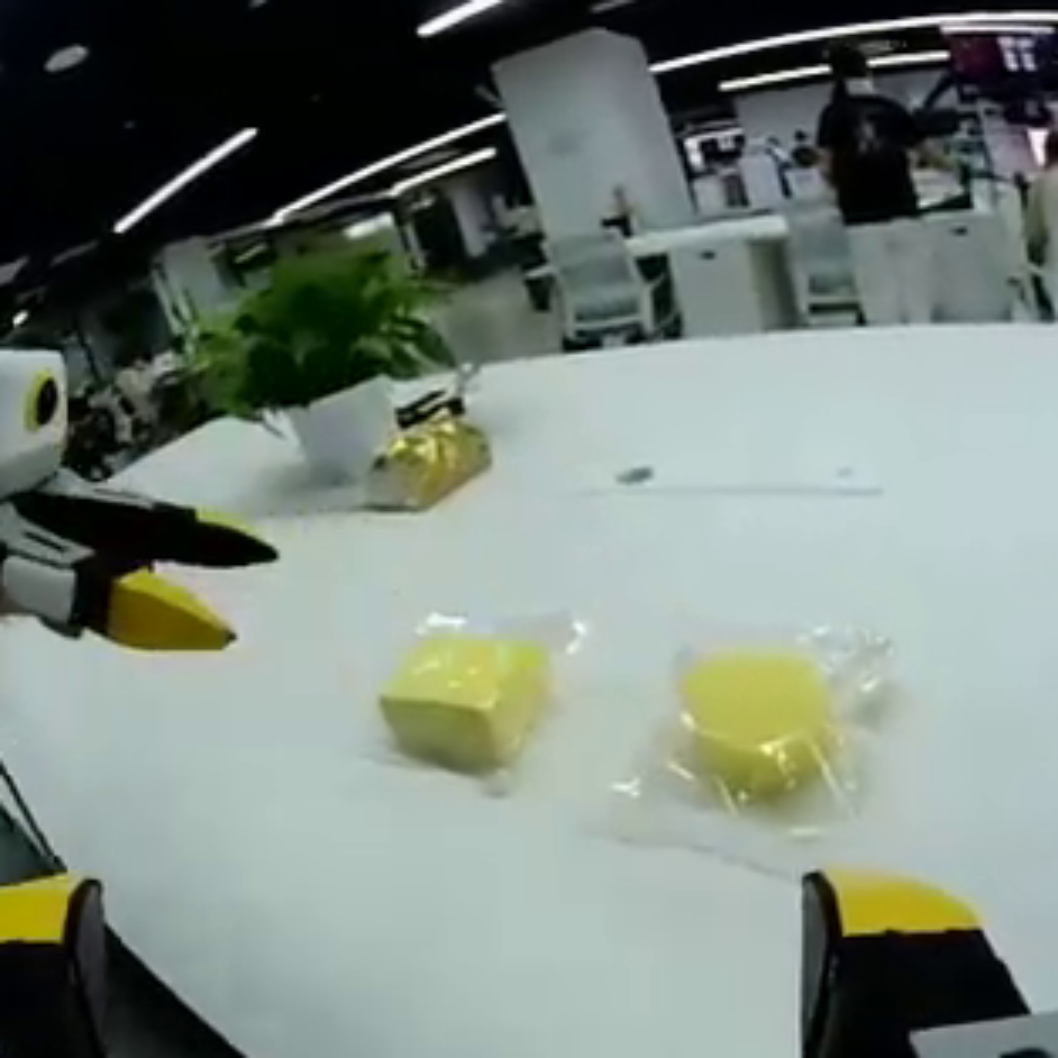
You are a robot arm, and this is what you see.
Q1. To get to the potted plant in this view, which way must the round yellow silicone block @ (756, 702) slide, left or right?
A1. Left.

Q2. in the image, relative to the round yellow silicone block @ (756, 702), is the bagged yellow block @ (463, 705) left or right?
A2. Left.

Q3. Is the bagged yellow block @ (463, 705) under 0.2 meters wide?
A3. Yes.

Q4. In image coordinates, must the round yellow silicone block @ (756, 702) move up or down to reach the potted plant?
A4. Up.

